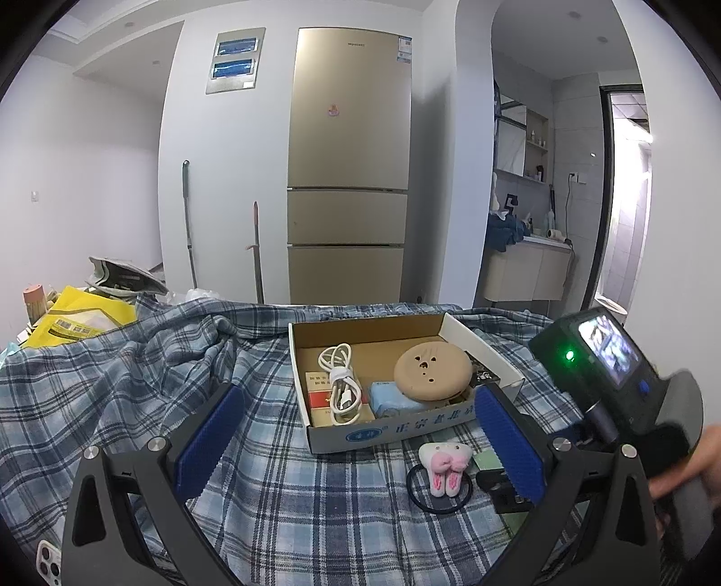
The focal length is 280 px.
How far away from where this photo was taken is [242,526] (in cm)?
13.6

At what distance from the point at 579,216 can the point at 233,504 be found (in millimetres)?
2339

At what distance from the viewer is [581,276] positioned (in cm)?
156.0

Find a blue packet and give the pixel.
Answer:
(390, 399)

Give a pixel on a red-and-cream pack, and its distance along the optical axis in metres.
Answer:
(317, 397), 0.253 metres

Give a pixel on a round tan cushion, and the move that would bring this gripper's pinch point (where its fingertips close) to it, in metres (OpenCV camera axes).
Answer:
(432, 370), offset (0.074, 0.032, 0.140)

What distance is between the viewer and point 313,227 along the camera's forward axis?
3.733 feet

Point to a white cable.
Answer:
[339, 383]

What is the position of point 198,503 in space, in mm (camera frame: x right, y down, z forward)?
(-125, 155, 146)

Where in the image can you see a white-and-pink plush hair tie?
(444, 467)

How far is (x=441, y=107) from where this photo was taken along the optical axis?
119.3cm

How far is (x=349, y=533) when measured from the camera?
0.148 meters

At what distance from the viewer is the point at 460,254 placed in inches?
53.94

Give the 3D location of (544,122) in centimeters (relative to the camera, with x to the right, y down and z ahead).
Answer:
(147.3, -145.3, 148.0)

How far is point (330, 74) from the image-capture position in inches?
34.24

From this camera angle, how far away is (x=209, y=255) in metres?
1.553

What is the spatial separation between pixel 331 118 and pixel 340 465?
3.882ft

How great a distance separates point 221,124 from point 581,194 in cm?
250.5

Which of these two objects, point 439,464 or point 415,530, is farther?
point 439,464

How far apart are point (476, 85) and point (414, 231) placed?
99.3 centimetres

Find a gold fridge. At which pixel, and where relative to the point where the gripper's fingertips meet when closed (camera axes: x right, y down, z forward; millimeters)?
(349, 167), offset (-46, -607, 930)

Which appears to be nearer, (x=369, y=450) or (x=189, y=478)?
(x=189, y=478)

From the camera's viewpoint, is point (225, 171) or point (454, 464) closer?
point (454, 464)
